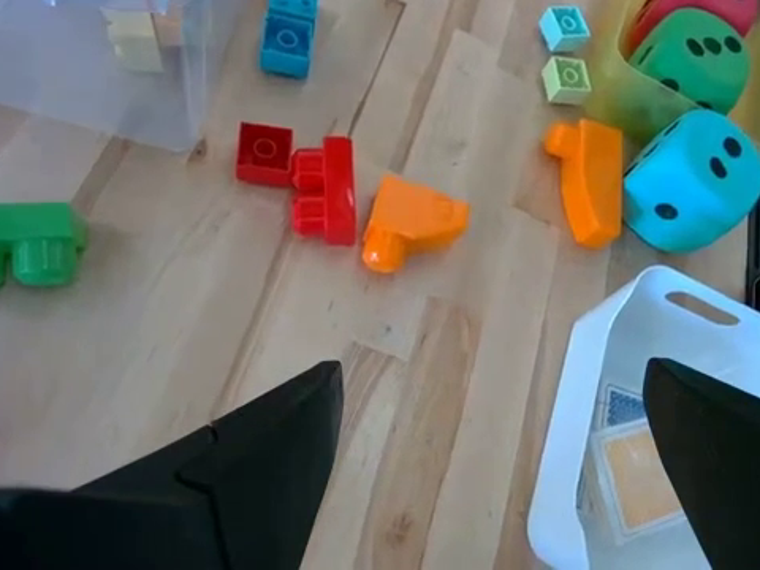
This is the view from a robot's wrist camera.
With x increasing rightward, is the step dx from the green die at (691, 54) to the image centre positive? -> no
If a robot mixed up left and right and fetched what it thought was the right one of the green block at (564, 73) and the green die at (691, 54) in this image, which would it bring, the green die at (691, 54) or the green block at (564, 73)? -> the green block
